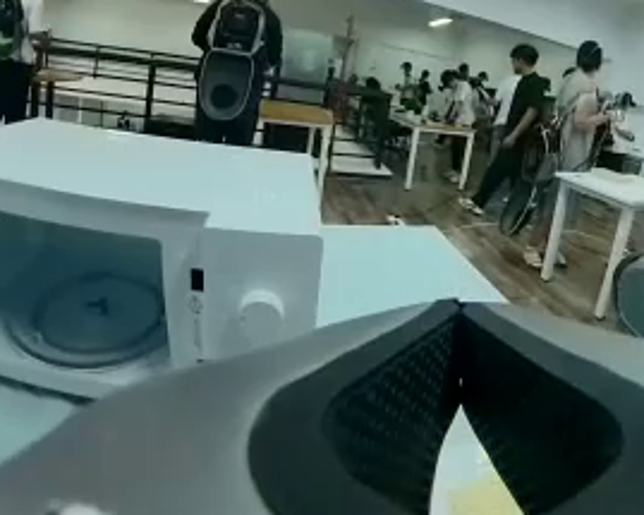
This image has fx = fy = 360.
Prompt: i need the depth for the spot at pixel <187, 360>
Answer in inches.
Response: about 15.4 in

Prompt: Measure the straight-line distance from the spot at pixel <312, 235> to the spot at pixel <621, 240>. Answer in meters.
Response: about 1.928 m

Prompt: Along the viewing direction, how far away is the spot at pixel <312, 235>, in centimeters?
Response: about 30.0 cm

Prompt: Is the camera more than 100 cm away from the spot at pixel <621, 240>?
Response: yes

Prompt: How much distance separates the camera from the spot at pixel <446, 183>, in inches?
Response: about 159.6 in

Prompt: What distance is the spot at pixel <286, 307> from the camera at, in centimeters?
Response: about 33.0 cm

